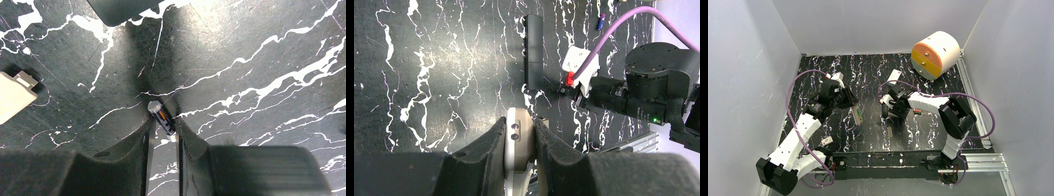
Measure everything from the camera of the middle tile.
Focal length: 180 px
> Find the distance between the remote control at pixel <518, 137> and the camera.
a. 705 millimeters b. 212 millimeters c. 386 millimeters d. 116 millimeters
d. 116 millimeters
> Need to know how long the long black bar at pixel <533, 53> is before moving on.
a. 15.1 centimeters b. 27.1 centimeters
a. 15.1 centimeters
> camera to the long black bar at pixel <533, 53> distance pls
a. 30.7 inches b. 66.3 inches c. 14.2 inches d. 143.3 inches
c. 14.2 inches
